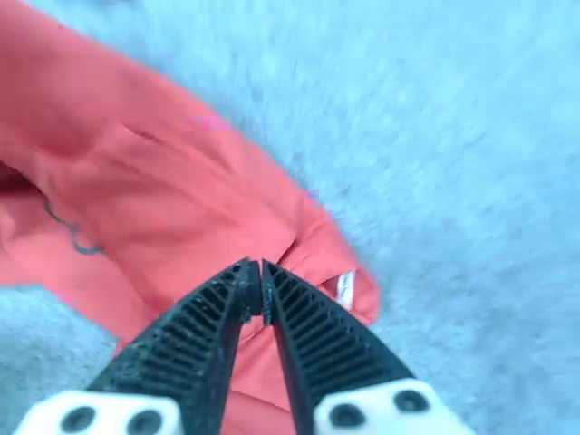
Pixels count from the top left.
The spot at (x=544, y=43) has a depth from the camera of 0.248 m.
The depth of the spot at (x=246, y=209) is 0.242 m.
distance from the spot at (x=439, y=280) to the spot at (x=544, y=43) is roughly 0.158 m
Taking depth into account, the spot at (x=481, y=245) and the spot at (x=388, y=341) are 0.085 m apart.
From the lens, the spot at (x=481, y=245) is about 0.261 m away.
